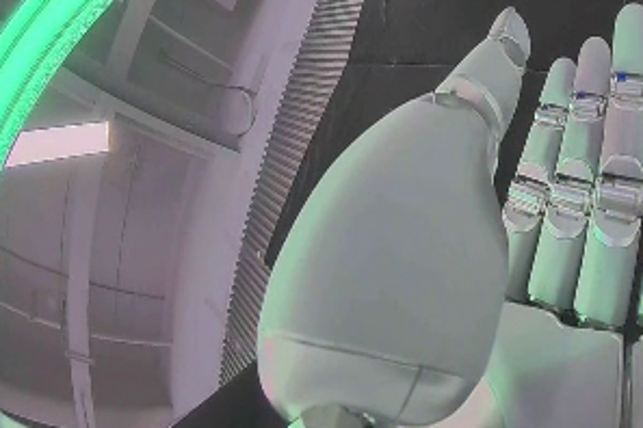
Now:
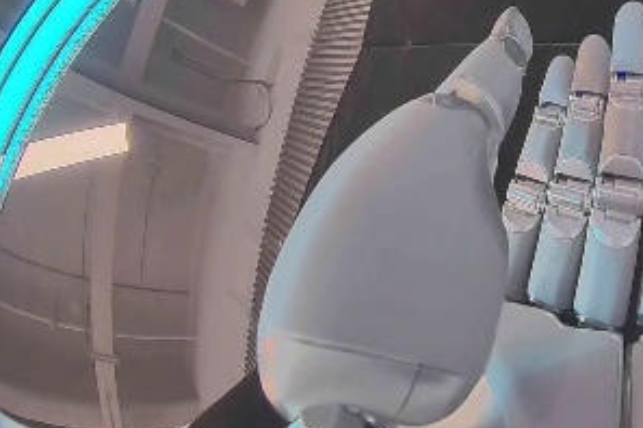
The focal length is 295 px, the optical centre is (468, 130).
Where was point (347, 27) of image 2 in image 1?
[333, 40]
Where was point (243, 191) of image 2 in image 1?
[223, 198]
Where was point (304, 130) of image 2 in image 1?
[285, 141]
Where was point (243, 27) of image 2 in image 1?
[230, 32]
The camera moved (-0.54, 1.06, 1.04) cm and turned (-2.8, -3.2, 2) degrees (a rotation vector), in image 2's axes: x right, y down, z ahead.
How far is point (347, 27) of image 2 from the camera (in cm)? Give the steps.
In image 1: (333, 40)
Lens distortion: too large to triangulate
Depth by eye ~ 141.4 cm
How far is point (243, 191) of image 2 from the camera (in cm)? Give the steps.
In image 1: (223, 198)
Lens distortion: too large to triangulate
Depth by eye ~ 163.4 cm
